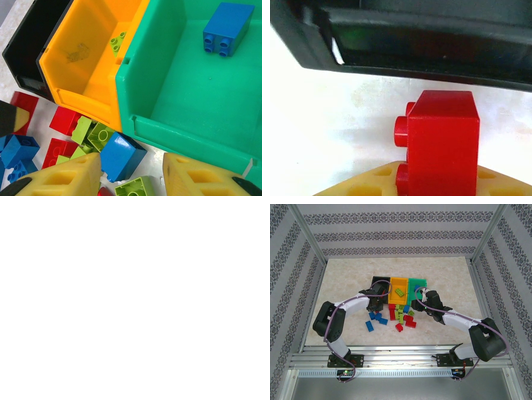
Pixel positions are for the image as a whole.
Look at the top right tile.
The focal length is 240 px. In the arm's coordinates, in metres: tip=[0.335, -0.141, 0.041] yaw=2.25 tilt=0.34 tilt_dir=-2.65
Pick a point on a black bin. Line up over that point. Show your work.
Black bin: pixel (474, 55)
Spot straight below the gripper: (436, 175)
Error right in the picture ~ 0.011 m
Error up in the picture ~ 0.047 m
Picture right, in the arm's axes = (cos(yaw), sin(yaw)) = (cos(2.25), sin(2.25)) = (-0.628, 0.778)
Picture up, in the arm's axes = (-sin(yaw), cos(yaw)) = (-0.778, -0.628)
Move = error right * picture right + error up * picture up = 0.011 * (-0.628, 0.778) + 0.047 * (-0.778, -0.628) = (-0.043, -0.021) m
Goal = tip + move = (0.335, -0.141) + (-0.043, -0.021) = (0.292, -0.162) m
Length of the move = sqrt((-0.043)**2 + (-0.021)**2) = 0.048 m
Already lined up (within 0.02 m)? 0.048 >= 0.02, so no
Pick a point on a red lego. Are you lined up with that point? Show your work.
Red lego: pixel (441, 141)
Spot straight below the gripper: (436, 175)
Error right in the picture ~ -0.001 m
Error up in the picture ~ 0.025 m
Picture right, in the arm's axes = (cos(yaw), sin(yaw)) = (cos(2.25), sin(2.25)) = (-0.628, 0.778)
Picture up, in the arm's axes = (-sin(yaw), cos(yaw)) = (-0.778, -0.628)
Move = error right * picture right + error up * picture up = -0.001 * (-0.628, 0.778) + 0.025 * (-0.778, -0.628) = (-0.019, -0.016) m
Goal = tip + move = (0.335, -0.141) + (-0.019, -0.016) = (0.316, -0.157) m
Length of the move = sqrt((-0.019)**2 + (-0.016)**2) = 0.025 m
Lined up (within 0.02 m)? 0.025 >= 0.02, so no
